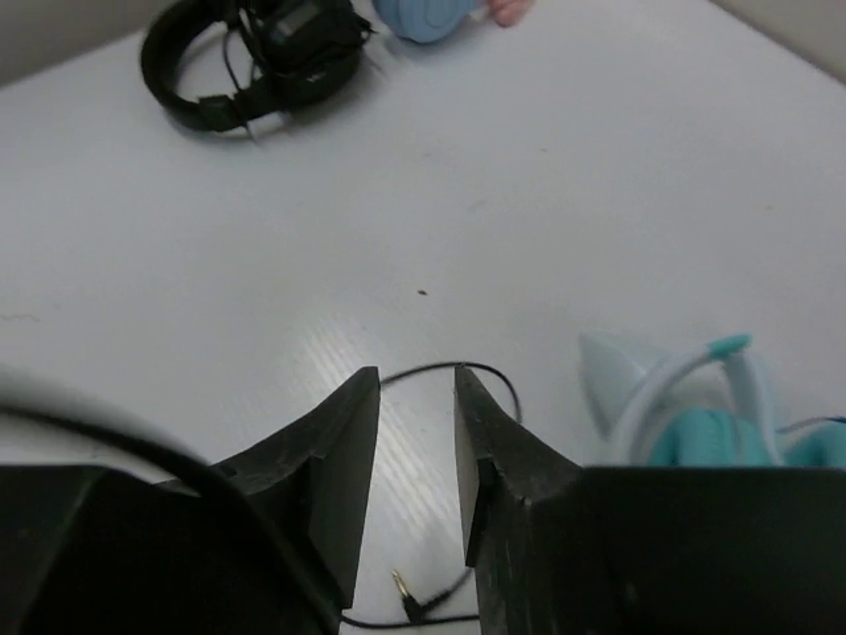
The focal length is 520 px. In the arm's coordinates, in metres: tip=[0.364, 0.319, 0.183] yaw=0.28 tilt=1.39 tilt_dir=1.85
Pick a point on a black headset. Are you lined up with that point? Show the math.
Black headset: pixel (304, 42)
Spot straight below the gripper: (434, 492)
Offset right in the picture ≈ -0.096 m
Offset up in the picture ≈ 0.313 m
Picture right, in the arm's axes = (cos(yaw), sin(yaw)) = (cos(0.28), sin(0.28)) = (0.961, 0.276)
Picture up, in the arm's axes = (-sin(yaw), cos(yaw)) = (-0.276, 0.961)
Move = offset right · picture right + offset up · picture up = -0.096 · (0.961, 0.276) + 0.313 · (-0.276, 0.961) = (-0.179, 0.274) m
New position = tip + move = (0.364, 0.319) + (-0.179, 0.274) = (0.185, 0.593) m
Distance to move = √((-0.179)² + 0.274²) = 0.327 m
Lined up (within 0.02 m)? 0.327 ≥ 0.02, so no
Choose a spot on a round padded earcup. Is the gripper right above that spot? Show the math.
Round padded earcup: pixel (703, 437)
Spot straight below the gripper: (434, 492)
Offset right in the picture ≈ 0.120 m
Offset up in the picture ≈ 0.008 m
Picture right, in the arm's axes = (cos(yaw), sin(yaw)) = (cos(0.28), sin(0.28)) = (0.961, 0.276)
Picture up, in the arm's axes = (-sin(yaw), cos(yaw)) = (-0.276, 0.961)
Move = offset right · picture right + offset up · picture up = 0.120 · (0.961, 0.276) + 0.008 · (-0.276, 0.961) = (0.113, 0.041) m
New position = tip + move = (0.364, 0.319) + (0.113, 0.041) = (0.477, 0.360) m
Distance to move = √(0.113² + 0.041²) = 0.120 m
Lined up (within 0.02 m)? 0.120 ≥ 0.02, so no
